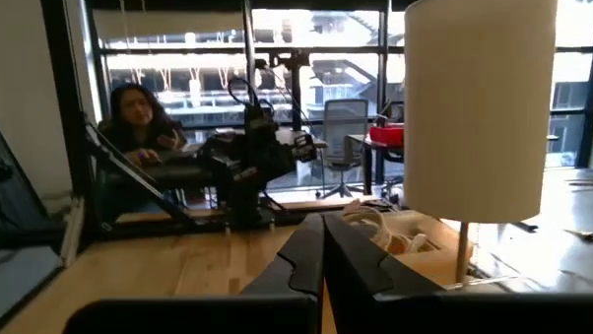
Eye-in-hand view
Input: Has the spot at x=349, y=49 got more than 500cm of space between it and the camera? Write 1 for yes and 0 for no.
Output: 0
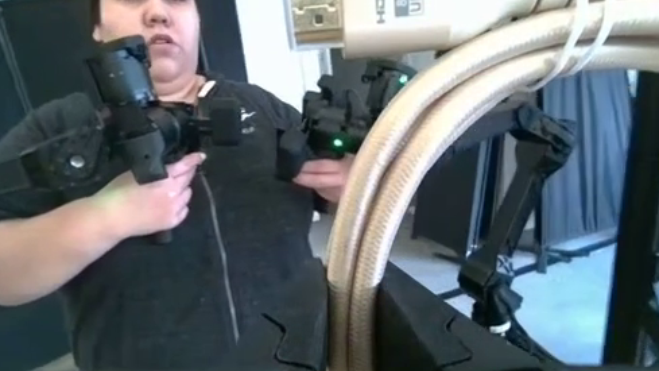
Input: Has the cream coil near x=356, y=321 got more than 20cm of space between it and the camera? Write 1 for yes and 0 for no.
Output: 0
